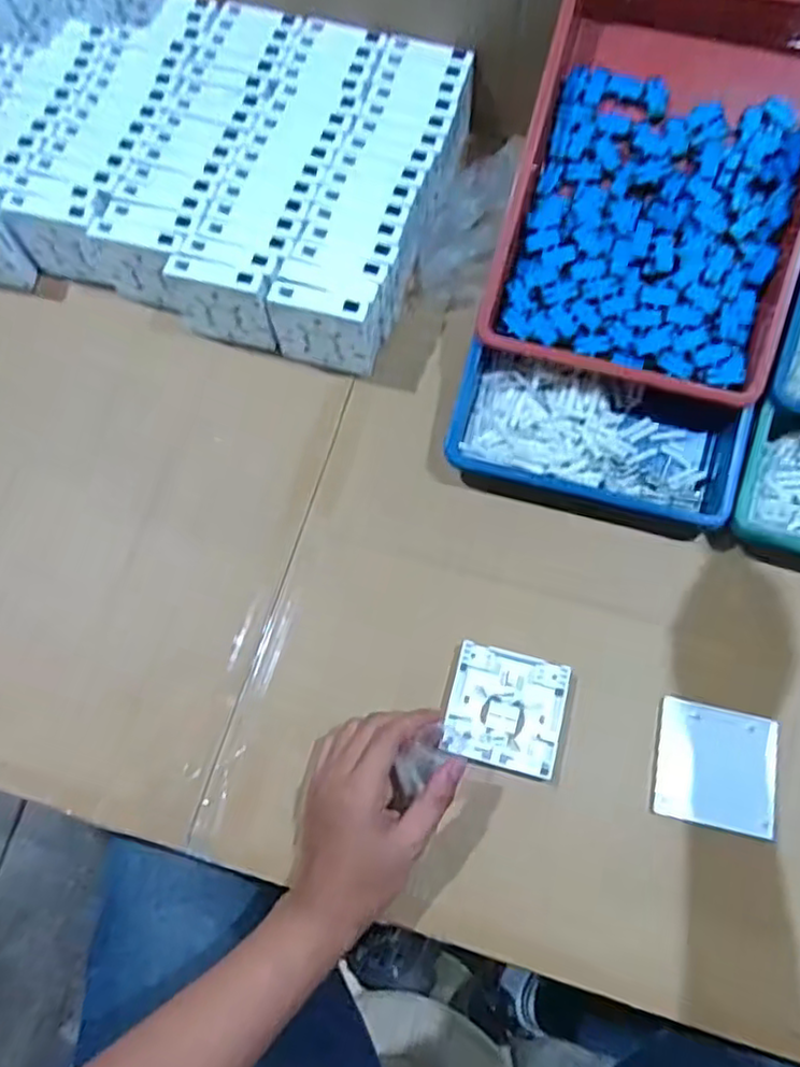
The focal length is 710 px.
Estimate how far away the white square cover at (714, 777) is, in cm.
53.7
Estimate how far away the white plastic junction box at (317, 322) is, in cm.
63.2
